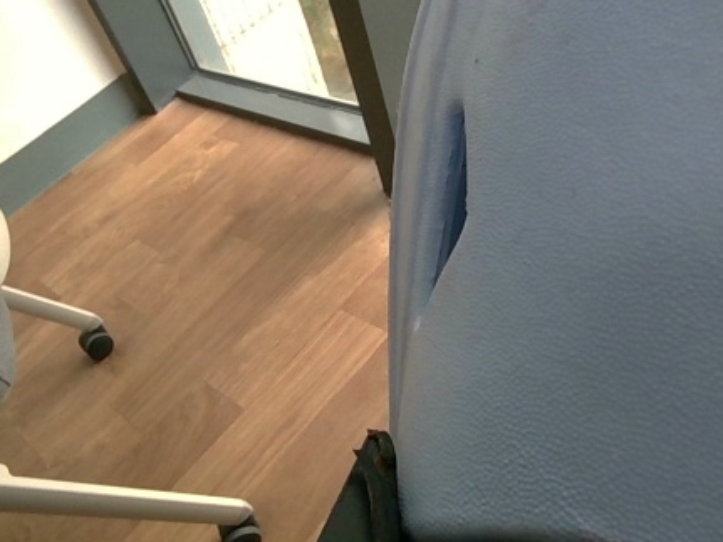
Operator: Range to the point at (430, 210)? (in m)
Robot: Roughly 0.089 meters from the viewpoint.
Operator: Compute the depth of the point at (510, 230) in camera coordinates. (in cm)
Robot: Roughly 7.3 centimeters.
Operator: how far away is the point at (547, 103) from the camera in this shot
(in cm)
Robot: About 7.4 centimeters.
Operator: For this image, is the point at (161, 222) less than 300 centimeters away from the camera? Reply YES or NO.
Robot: YES
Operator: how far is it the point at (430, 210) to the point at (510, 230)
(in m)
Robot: ~0.018 meters
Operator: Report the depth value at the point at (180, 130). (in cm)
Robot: It's about 159.9 centimeters away.
